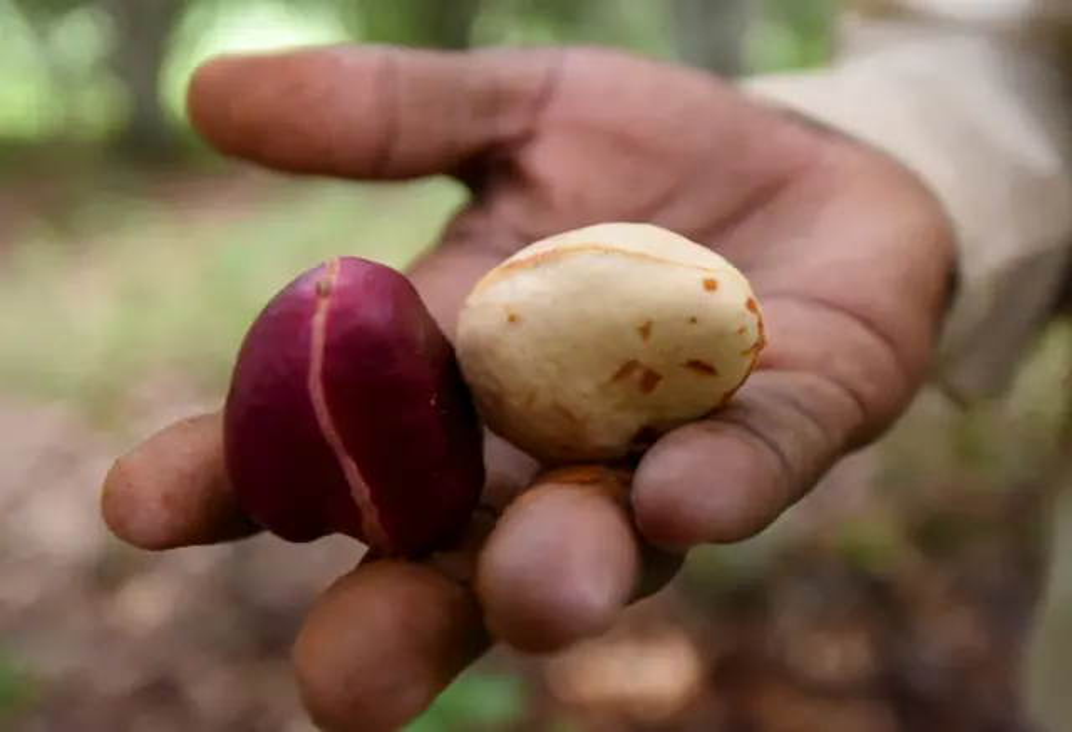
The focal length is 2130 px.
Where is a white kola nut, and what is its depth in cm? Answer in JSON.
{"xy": [605, 340], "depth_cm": 28.5}
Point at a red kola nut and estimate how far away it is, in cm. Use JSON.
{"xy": [352, 416], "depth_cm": 27.3}
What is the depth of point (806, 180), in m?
0.387
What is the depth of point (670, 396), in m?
0.288
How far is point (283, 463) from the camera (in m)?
0.276
